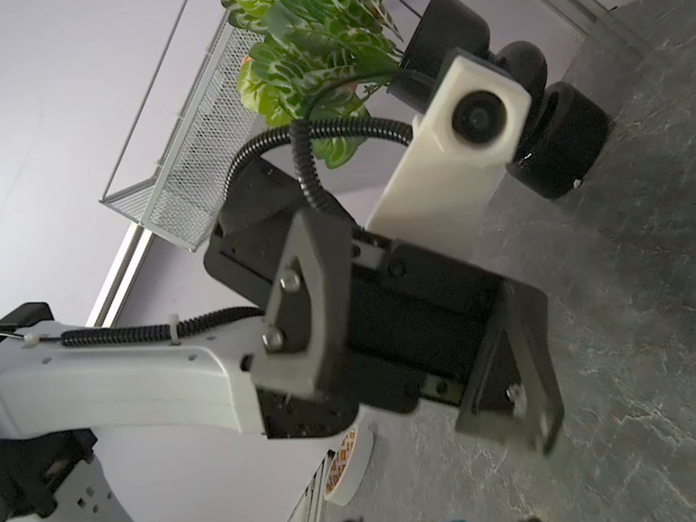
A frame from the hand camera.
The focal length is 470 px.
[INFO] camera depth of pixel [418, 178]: 17.9 centimetres
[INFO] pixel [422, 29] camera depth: 36.7 centimetres
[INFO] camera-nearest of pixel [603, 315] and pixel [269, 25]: pixel [603, 315]
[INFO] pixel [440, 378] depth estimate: 18.6 centimetres
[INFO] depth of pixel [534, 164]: 40.0 centimetres
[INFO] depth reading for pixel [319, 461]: 81.3 centimetres
